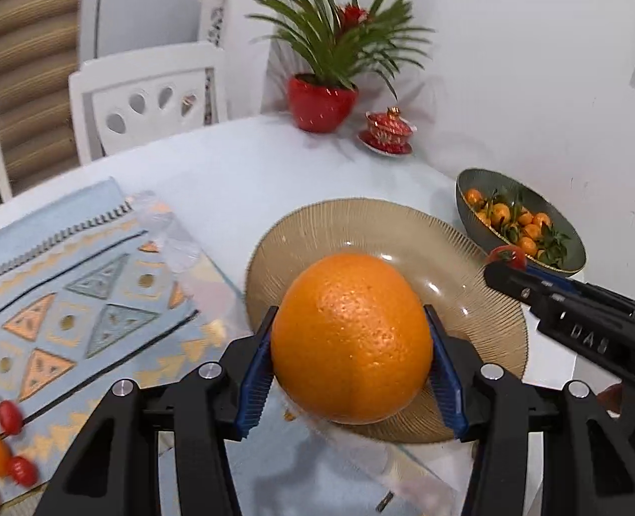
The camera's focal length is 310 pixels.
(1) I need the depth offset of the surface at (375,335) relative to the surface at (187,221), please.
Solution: -29.2 centimeters
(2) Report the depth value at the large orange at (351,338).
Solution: 8.5 centimeters
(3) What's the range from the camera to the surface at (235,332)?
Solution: 27.2 centimeters
